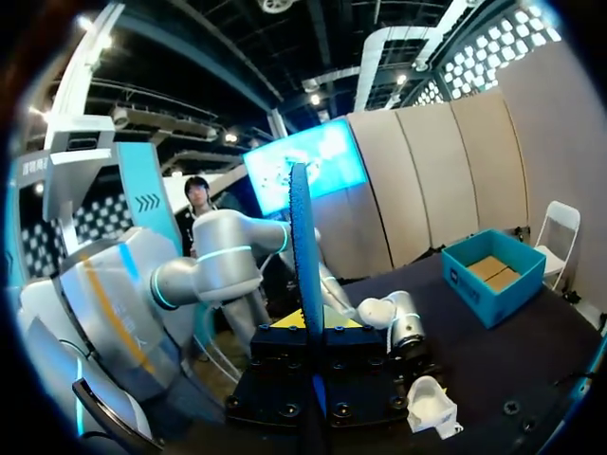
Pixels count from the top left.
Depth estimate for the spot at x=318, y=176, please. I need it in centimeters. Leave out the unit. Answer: 180.0
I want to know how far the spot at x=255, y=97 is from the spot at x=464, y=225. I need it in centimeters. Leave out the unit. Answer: 500.0
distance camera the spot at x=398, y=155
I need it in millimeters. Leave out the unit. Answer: 1919
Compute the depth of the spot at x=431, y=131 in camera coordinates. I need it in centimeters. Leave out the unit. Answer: 183.9
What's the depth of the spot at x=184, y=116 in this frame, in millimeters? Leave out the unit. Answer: 3457
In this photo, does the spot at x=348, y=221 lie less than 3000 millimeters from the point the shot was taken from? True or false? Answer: True
